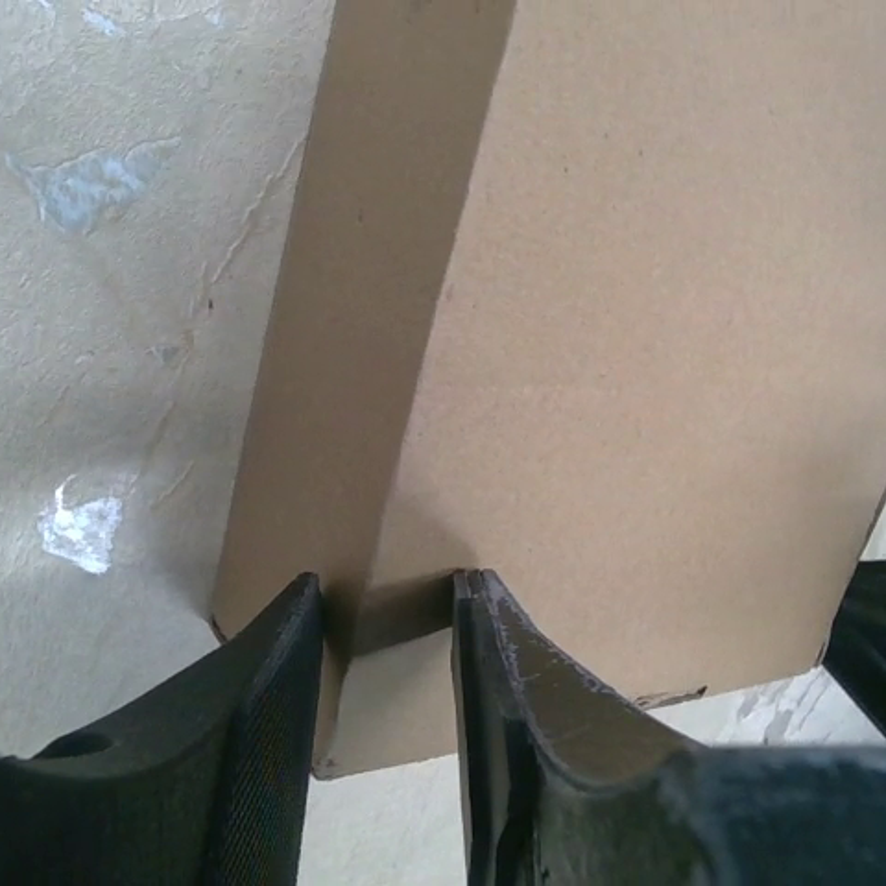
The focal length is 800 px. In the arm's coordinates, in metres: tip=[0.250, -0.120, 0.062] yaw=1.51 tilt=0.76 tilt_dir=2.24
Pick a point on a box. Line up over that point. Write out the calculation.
Box: pixel (646, 198)
Where the gripper would land: (401, 580)
Gap right in the picture ≈ 0.043 m
Gap up in the picture ≈ 0.068 m
Picture right, in the arm's axes = (cos(yaw), sin(yaw)) = (cos(1.51), sin(1.51)) = (0.061, 0.998)
Picture up, in the arm's axes = (-sin(yaw), cos(yaw)) = (-0.998, 0.061)
Move = gap right * picture right + gap up * picture up = 0.043 * (0.061, 0.998) + 0.068 * (-0.998, 0.061) = (-0.065, 0.047) m
Goal = tip + move = (0.250, -0.120) + (-0.065, 0.047) = (0.185, -0.073) m
Length of the move = sqrt((-0.065)^2 + 0.047^2) = 0.080 m
Lined up before the move (within 0.02 m)? 0.080 >= 0.02, so no
